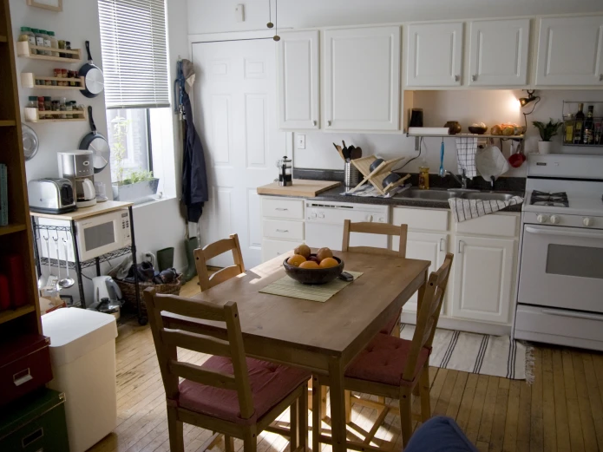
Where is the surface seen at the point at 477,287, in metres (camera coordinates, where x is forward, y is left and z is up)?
(3.70, -1.18, -0.41)

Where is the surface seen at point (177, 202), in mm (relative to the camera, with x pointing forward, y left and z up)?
(4950, 1093, 207)

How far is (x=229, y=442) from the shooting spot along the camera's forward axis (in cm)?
240

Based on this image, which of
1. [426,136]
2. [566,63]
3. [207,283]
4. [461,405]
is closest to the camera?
[207,283]

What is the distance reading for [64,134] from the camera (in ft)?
12.3

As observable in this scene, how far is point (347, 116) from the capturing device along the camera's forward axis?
160 inches

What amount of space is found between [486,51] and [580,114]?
2.68ft

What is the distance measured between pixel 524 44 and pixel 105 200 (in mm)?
2935

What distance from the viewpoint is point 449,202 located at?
11.8 feet

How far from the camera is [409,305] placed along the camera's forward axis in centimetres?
391

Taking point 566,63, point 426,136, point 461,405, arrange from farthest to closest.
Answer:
point 426,136
point 566,63
point 461,405

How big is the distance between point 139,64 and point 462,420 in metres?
3.50

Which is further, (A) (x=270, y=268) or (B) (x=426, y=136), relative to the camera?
(B) (x=426, y=136)

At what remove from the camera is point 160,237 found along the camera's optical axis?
4.78 m

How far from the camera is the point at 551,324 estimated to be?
11.6 feet

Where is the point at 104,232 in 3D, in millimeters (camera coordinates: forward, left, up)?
(3592, 1256, -39)

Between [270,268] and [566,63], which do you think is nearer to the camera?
[270,268]

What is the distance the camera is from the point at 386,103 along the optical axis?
3932 millimetres

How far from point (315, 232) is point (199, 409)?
2.21 meters

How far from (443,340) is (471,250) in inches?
25.0

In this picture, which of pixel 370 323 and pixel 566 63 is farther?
pixel 566 63

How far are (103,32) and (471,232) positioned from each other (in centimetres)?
296

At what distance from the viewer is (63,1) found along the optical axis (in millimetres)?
3648
